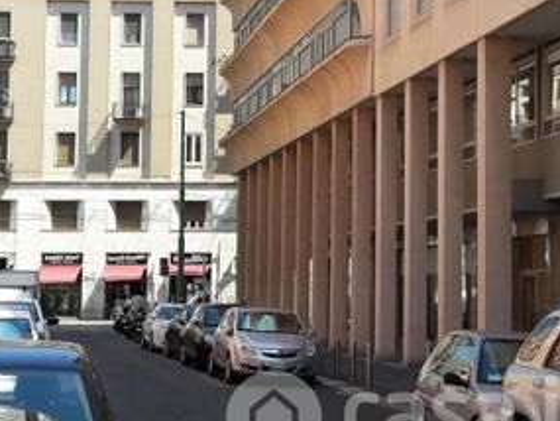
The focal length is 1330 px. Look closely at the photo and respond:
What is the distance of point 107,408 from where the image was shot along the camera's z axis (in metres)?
7.05

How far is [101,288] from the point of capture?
73826 millimetres

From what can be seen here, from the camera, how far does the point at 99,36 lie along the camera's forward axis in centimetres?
7492

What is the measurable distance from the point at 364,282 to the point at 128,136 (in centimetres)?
4257

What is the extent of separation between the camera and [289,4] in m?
40.6

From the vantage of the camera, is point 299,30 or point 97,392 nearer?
point 97,392

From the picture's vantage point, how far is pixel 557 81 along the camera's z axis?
24.4m

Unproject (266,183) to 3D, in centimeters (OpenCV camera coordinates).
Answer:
(-50, -99, 4984)

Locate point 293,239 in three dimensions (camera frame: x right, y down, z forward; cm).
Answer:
(47, 96, 4493)

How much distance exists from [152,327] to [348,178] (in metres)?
8.80

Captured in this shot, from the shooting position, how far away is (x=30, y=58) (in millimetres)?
75138

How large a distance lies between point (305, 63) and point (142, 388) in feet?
49.8

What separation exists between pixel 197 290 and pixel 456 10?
49.6 metres

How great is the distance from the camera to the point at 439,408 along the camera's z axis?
1370 centimetres

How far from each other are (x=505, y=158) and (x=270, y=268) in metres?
24.7

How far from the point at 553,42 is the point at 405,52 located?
16.6ft

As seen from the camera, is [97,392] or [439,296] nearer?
[97,392]

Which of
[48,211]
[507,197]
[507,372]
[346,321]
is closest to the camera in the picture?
[507,372]

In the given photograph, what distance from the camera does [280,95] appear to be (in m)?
41.5

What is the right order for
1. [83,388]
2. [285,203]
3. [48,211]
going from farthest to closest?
1. [48,211]
2. [285,203]
3. [83,388]

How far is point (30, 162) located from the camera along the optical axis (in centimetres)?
7485

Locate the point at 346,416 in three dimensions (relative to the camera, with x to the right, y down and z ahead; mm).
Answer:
(995, 3047, 19776)

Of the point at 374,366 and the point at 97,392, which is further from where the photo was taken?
the point at 374,366
